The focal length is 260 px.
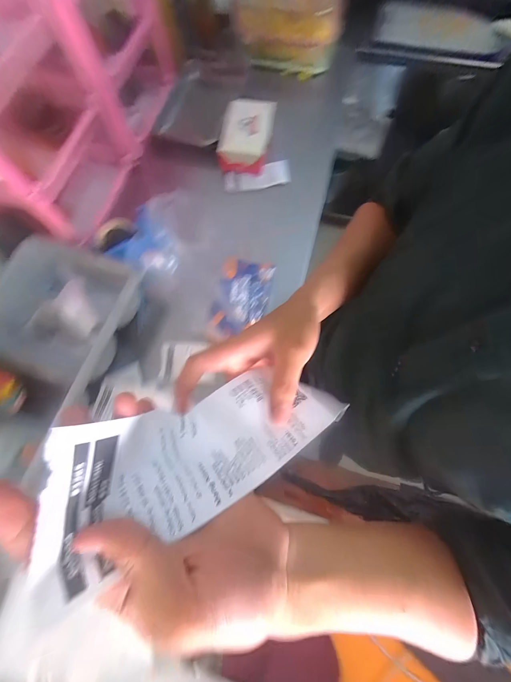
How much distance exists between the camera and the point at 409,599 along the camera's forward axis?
0.642 ft

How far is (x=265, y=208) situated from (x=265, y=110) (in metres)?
0.22

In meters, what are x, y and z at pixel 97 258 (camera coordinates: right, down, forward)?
(-0.326, -0.171, 0.540)

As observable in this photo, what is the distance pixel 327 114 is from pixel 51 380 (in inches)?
41.29

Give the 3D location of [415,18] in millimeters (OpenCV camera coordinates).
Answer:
(487, -979, 792)

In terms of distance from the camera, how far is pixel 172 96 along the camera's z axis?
781 mm

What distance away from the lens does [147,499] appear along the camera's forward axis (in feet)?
0.49

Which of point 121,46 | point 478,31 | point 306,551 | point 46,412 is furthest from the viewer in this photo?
point 478,31

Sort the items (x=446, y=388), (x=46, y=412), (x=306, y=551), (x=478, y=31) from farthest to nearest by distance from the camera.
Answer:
(x=478, y=31) → (x=46, y=412) → (x=446, y=388) → (x=306, y=551)

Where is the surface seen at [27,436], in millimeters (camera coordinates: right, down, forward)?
(-433, 182, 495)

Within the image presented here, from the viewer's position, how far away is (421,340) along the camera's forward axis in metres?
0.22

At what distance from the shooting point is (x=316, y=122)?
0.75m

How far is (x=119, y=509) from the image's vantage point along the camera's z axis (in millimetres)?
139

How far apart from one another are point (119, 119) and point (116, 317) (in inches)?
19.82

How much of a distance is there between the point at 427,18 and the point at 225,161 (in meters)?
0.81

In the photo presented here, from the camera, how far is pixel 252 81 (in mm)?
814

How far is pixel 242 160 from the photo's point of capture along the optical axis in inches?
26.36

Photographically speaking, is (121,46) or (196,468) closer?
(196,468)

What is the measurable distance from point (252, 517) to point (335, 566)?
0.216ft

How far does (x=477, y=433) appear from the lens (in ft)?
0.59

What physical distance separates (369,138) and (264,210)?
747mm

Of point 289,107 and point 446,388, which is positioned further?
point 289,107

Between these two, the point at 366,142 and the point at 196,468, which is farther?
the point at 366,142
